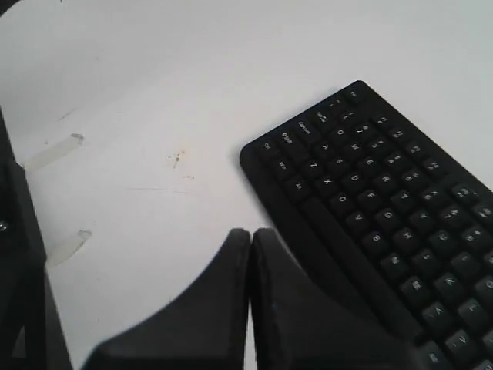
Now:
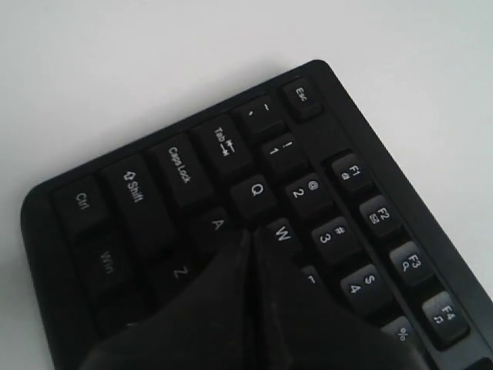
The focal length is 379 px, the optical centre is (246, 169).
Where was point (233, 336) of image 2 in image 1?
on the gripper
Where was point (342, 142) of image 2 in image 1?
[376, 110]
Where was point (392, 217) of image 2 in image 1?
[404, 133]
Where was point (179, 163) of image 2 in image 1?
[304, 127]
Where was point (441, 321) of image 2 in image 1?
[431, 167]
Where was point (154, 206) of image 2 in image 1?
[297, 144]
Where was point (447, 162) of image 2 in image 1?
[433, 117]
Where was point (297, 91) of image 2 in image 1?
[351, 93]
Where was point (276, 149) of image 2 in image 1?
[346, 116]
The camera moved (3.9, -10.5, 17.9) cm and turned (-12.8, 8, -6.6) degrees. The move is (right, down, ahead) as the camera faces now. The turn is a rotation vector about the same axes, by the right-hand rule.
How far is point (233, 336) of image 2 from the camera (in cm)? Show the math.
Match in image 1: it moves with the camera, so can't triangulate
Depth by eye ~ 5.8 cm
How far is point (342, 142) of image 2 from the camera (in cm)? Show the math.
Match in image 1: (376, 110)
Lens distortion: small
Without the rotation = (376, 110) rotated by (12.8, -8, 6.6) degrees = (336, 36)
Shift in y = 36 - 142 = -106 px
Pixels from centre = 36 - 169 = -133 px
Depth = (focal length * move down - pixels from centre * move ahead) / shift = (379 * (-10.5) - (-133) * 17.9) / (-106) = (-3979.5 - (-2380.7)) / (-106) = -1598.8 / (-106) = 15.1 cm
